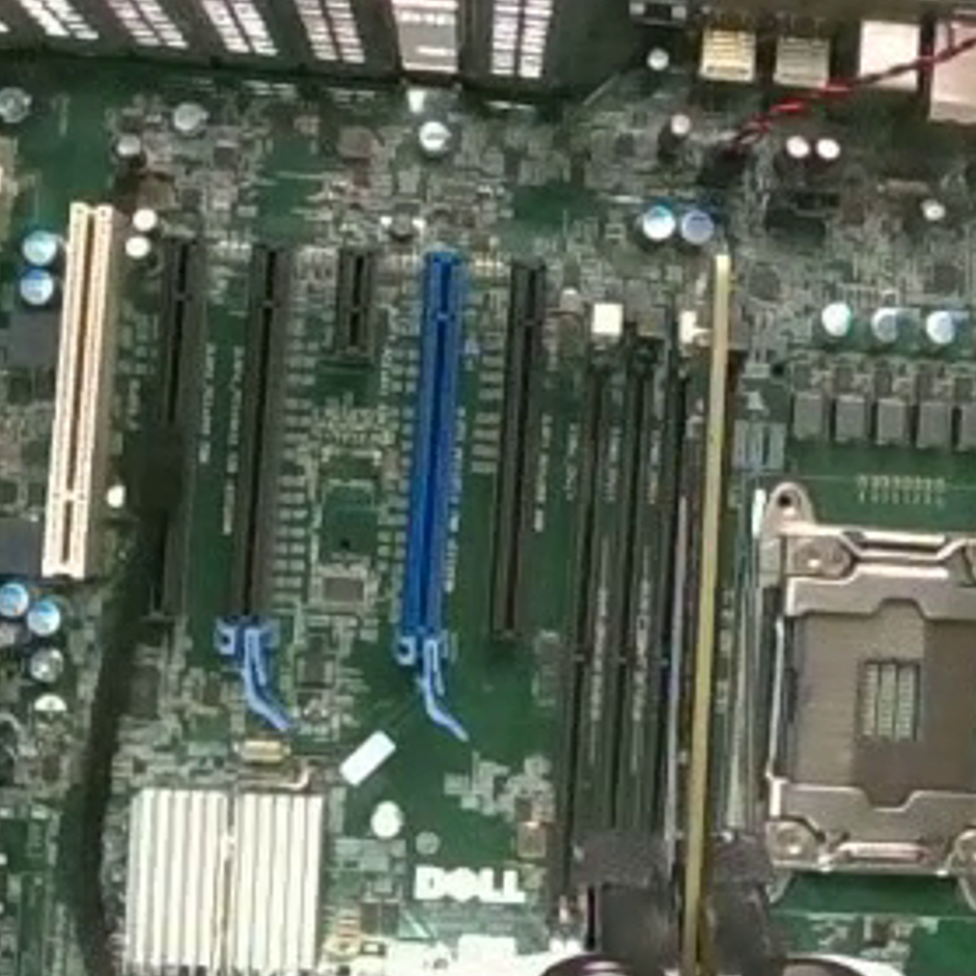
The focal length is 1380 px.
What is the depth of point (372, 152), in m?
0.337
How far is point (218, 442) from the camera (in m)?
0.332
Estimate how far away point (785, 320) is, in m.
0.345
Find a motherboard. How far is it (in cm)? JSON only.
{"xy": [365, 393], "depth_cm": 33.5}
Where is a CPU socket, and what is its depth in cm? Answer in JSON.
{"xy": [900, 683], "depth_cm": 34.3}
